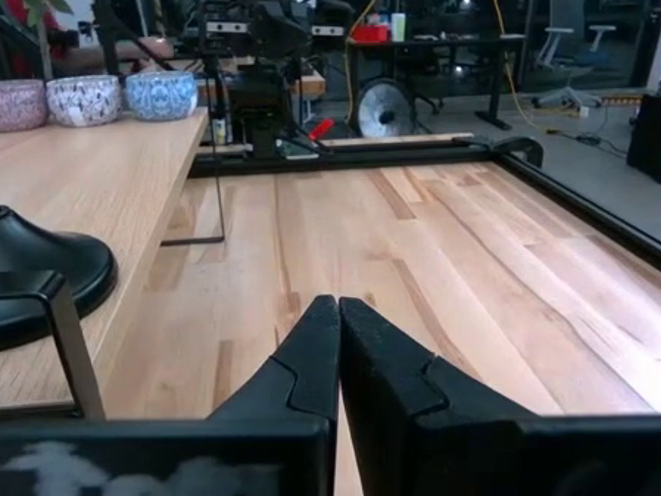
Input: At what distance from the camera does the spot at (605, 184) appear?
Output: Around 311.9 centimetres.
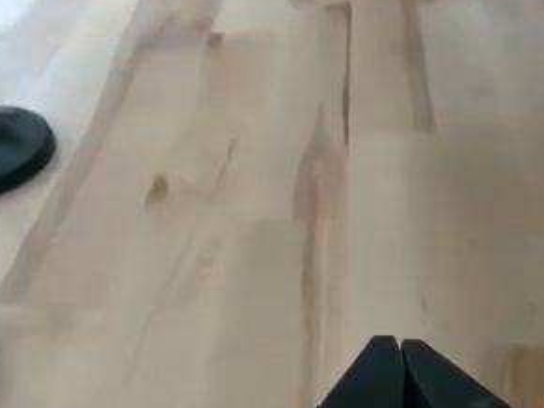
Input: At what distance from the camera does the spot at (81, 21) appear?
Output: Around 49.1 centimetres.
